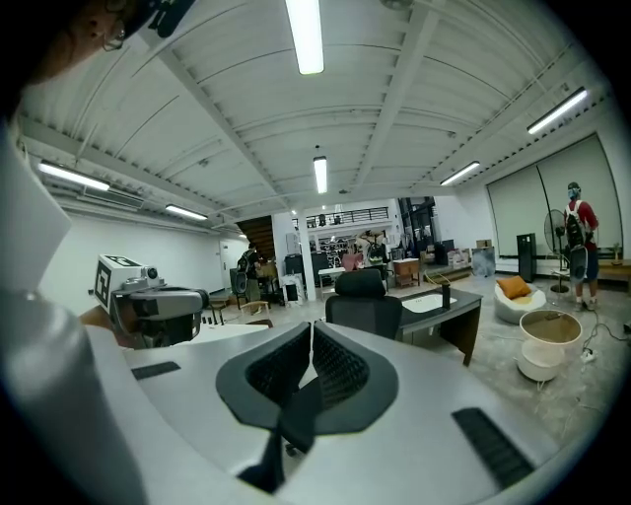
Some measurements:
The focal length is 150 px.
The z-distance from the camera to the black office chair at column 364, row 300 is 945 mm.
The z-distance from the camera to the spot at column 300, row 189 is 3686 mm.
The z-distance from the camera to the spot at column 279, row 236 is 4778 mm.
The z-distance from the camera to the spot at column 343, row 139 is 1995 mm.
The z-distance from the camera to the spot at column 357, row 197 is 4136 mm.
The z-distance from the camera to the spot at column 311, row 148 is 2163 mm.
